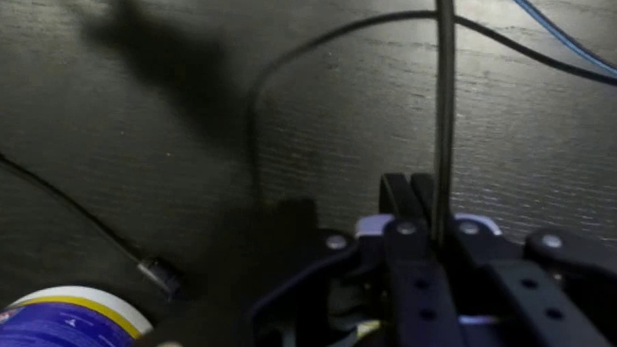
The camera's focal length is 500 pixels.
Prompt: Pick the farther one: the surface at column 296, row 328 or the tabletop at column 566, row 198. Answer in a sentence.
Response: Between the surface at column 296, row 328 and the tabletop at column 566, row 198, the more distant from the lens is the tabletop at column 566, row 198.

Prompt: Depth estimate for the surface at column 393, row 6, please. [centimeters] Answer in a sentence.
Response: The camera sees the surface at column 393, row 6 at a depth of 26.3 centimeters.

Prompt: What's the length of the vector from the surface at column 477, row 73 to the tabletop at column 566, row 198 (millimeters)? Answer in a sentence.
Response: The estimated distance from the tabletop at column 566, row 198 to the surface at column 477, row 73 is 86 millimeters.

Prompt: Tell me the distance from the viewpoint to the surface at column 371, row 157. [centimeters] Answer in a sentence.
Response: Relative to the camera, the surface at column 371, row 157 sits at a depth of 27.4 centimeters.

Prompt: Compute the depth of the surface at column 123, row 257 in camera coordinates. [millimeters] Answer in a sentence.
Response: Seen from the camera, the surface at column 123, row 257 lies at a depth of 282 millimeters.

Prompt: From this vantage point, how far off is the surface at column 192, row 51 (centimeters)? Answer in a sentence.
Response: The surface at column 192, row 51 appears at a camera distance of 26.6 centimeters.

